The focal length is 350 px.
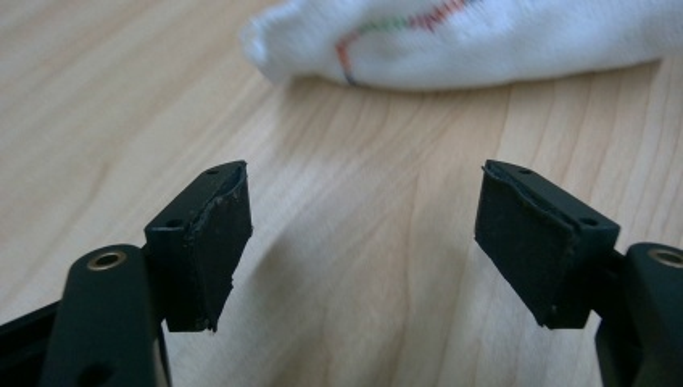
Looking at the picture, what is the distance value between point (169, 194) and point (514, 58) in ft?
0.44

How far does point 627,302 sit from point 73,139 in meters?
0.17

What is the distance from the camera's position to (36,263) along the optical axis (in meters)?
0.11

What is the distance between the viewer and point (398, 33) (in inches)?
4.73

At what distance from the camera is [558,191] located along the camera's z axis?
78 millimetres

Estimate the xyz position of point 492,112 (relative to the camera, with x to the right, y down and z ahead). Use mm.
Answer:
(58, -32, 135)

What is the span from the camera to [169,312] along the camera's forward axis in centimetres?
7.2

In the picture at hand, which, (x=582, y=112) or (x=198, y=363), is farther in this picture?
(x=582, y=112)

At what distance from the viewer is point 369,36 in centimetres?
12.1

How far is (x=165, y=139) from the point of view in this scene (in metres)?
0.13

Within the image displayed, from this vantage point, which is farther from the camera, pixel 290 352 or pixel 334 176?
pixel 334 176

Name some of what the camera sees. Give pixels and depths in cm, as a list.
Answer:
- cloth (450, 41): 12.1 cm

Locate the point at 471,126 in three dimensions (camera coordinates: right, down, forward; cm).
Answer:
(4.9, -2.5, 13.2)

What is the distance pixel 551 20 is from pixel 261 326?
0.447ft

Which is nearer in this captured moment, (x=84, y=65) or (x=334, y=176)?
(x=334, y=176)

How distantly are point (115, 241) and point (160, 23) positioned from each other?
0.354 feet

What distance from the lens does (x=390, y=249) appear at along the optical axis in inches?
4.39

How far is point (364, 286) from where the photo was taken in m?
0.11
